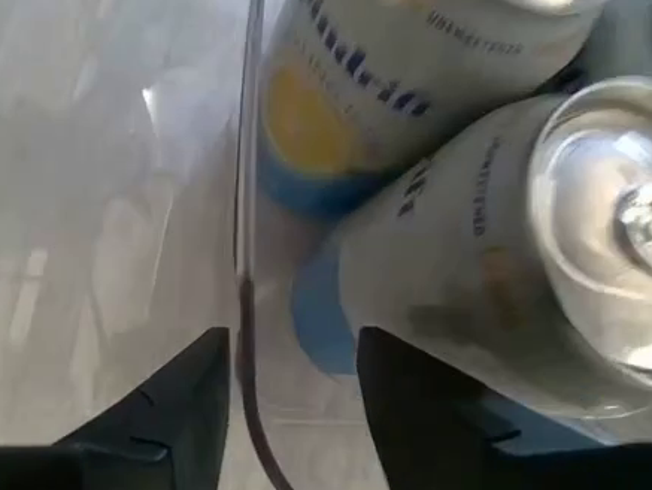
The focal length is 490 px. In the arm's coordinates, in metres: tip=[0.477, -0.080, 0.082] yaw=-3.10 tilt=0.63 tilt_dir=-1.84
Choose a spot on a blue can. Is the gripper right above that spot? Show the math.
Blue can: pixel (545, 278)
Where the gripper would land: (234, 362)
Gap right in the image ≈ 0.029 m
Gap up in the image ≈ 0.009 m
Image right, in the arm's axes = (cos(yaw), sin(yaw)) = (cos(-3.10), sin(-3.10)) = (-0.999, -0.042)
Image up, in the arm's axes = (-sin(yaw), cos(yaw)) = (0.042, -0.999)
Move = gap right × image right + gap up × image up = 0.029 × (-0.999, -0.042) + 0.009 × (0.042, -0.999) = (-0.029, -0.010) m
Target = tip + move = (0.477, -0.080) + (-0.029, -0.010) = (0.448, -0.090) m
Length of the move = √((-0.029)² + (-0.010)²) = 0.031 m
Lined up (within 0.02 m)? 0.031 ≥ 0.02, so no
